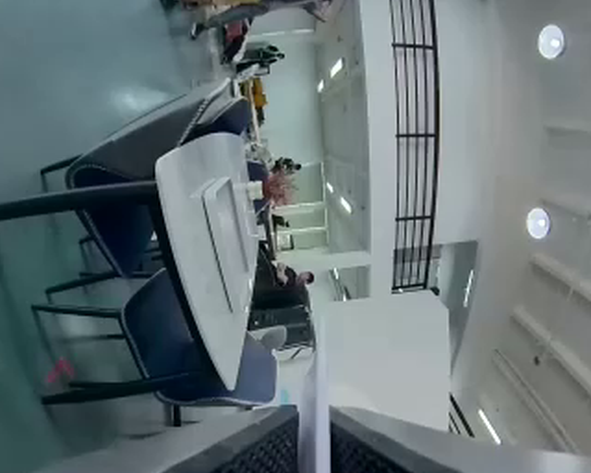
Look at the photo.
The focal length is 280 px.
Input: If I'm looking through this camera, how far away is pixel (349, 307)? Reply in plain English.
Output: 492 cm.
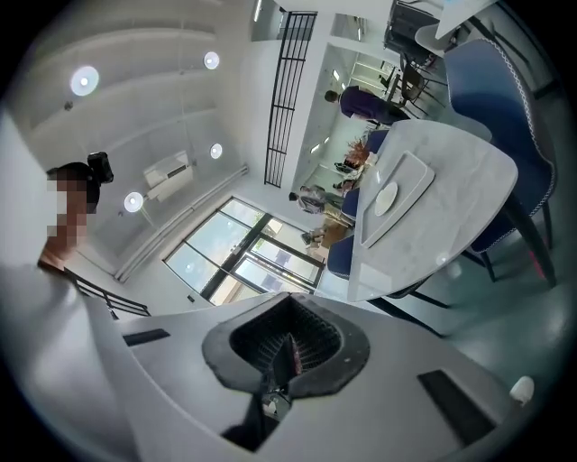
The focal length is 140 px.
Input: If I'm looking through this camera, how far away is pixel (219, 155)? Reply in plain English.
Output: 400 cm.
